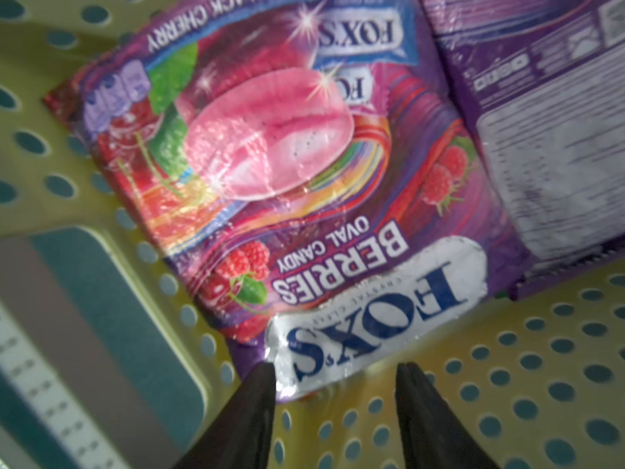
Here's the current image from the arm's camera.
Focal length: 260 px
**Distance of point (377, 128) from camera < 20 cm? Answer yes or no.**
yes

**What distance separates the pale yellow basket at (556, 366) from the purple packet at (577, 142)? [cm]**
9.0 cm

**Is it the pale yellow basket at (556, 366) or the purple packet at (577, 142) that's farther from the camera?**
the pale yellow basket

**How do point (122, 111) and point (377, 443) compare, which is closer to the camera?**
point (122, 111)

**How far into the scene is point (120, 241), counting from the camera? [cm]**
9.6 cm

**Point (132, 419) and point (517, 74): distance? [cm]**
15.7 cm

